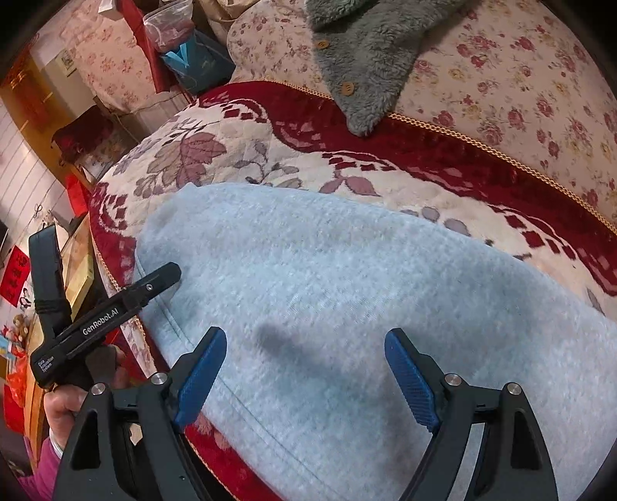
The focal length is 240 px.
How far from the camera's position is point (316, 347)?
128 millimetres

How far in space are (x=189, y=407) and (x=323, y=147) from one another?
398 millimetres

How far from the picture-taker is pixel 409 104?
0.901 ft

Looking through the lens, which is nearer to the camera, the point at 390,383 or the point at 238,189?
the point at 390,383

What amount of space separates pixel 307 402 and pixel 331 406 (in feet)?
0.045

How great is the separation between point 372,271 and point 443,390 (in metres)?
0.083

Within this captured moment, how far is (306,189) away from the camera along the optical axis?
0.298m

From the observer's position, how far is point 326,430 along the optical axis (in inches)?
4.20

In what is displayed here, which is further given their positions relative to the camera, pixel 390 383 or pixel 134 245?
pixel 134 245

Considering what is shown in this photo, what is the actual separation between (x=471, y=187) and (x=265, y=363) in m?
0.299

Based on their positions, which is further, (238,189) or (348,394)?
(238,189)

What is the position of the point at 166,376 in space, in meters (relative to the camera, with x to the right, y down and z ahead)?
(-0.051, 0.041, 0.069)

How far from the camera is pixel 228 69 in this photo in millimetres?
616

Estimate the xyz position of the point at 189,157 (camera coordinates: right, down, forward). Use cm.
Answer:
(-19.7, -18.3, 34.2)

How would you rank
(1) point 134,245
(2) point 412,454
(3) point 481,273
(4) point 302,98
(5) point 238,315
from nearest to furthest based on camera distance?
(2) point 412,454
(3) point 481,273
(5) point 238,315
(1) point 134,245
(4) point 302,98

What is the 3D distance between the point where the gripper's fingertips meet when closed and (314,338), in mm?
7

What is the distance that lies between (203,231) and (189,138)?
0.927 feet

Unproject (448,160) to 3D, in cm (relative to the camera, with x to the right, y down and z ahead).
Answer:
(20.1, -14.6, 26.5)

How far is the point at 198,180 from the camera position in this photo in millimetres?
340

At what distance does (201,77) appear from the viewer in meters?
0.613

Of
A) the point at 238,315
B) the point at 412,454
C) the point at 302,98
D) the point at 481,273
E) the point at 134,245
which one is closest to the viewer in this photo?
the point at 412,454

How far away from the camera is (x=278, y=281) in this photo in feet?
0.507

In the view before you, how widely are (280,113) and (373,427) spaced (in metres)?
0.482

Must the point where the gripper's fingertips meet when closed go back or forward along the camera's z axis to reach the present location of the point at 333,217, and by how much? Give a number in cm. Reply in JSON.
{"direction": "forward", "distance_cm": 3.5}

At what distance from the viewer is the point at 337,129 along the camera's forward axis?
357 millimetres

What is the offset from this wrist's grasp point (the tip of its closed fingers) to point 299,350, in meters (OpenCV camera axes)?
(-0.004, 0.013, 0.001)

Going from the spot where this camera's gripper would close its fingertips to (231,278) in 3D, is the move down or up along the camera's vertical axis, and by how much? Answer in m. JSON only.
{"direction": "up", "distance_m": 0.026}
